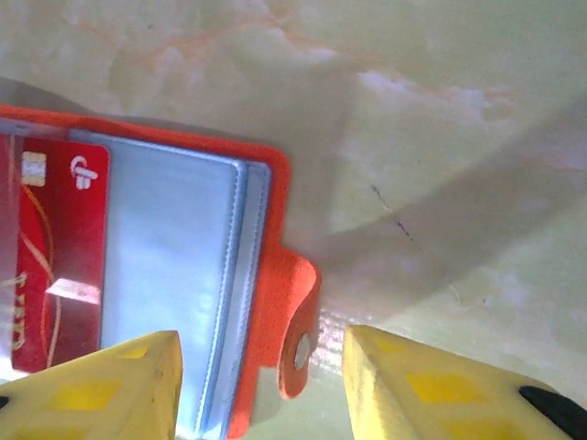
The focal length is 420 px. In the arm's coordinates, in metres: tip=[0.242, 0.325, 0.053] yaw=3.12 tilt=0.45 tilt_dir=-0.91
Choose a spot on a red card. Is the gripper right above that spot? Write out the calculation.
Red card: at (58, 249)
Spot straight below the gripper: (297, 291)
Offset right in the picture ≈ -0.080 m
Offset up in the picture ≈ 0.012 m
Picture right, in the arm's axes = (cos(yaw), sin(yaw)) = (cos(3.12), sin(3.12)) = (-1.000, 0.022)
Picture up, in the arm's axes = (-sin(yaw), cos(yaw)) = (-0.022, -1.000)
Move = offset right × picture right + offset up × picture up = -0.080 × (-1.000, 0.022) + 0.012 × (-0.022, -1.000) = (0.080, -0.014) m
New position = tip + move = (0.242, 0.325) + (0.080, -0.014) = (0.322, 0.311) m
Distance to move = √(0.080² + (-0.014)²) = 0.081 m
Lined up (within 0.02 m)? 0.081 ≥ 0.02, so no
